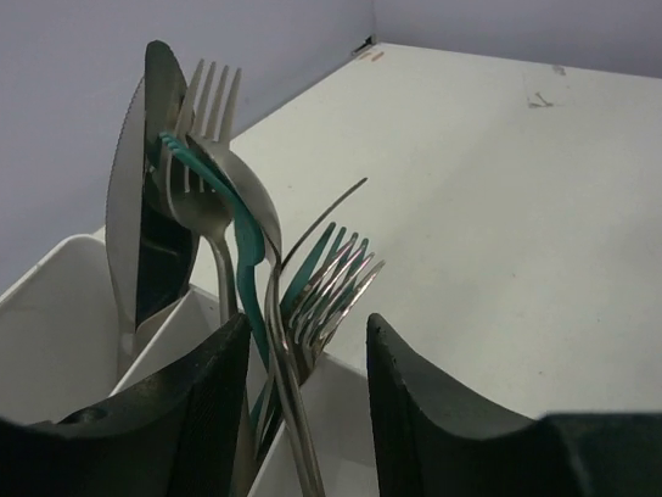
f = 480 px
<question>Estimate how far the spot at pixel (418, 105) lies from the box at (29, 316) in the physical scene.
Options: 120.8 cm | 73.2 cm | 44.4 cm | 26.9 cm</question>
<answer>44.4 cm</answer>
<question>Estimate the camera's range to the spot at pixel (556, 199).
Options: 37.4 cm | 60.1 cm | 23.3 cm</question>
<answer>37.4 cm</answer>
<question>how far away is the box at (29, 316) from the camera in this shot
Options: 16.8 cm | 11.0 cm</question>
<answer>16.8 cm</answer>
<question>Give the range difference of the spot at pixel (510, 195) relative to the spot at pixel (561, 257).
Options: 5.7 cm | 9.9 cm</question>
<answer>5.7 cm</answer>
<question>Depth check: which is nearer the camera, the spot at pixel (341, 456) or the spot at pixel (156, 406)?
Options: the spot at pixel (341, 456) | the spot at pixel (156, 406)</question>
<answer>the spot at pixel (156, 406)</answer>
